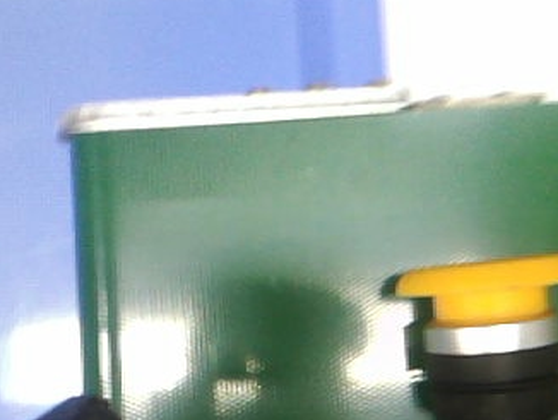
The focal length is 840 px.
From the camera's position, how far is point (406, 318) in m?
0.17

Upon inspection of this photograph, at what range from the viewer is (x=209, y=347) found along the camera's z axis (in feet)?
0.57

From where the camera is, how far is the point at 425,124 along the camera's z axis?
18.1cm

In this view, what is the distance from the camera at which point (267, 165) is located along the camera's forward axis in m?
0.18

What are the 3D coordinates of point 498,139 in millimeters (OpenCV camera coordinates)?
(48, -15, 180)

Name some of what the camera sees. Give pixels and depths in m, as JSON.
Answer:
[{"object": "button", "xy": [493, 393], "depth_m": 0.154}]

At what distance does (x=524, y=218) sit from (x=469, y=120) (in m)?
0.02

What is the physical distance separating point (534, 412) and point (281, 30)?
0.488ft

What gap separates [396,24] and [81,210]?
0.12 m

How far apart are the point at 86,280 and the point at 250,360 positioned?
38 mm

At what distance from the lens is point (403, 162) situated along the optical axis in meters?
0.18

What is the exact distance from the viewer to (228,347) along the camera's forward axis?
0.574 feet

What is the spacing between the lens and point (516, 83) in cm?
25.6

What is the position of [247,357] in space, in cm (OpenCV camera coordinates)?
(-0.6, 3.0, 17.4)

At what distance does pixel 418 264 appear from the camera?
177 millimetres

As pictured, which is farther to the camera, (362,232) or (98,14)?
(98,14)
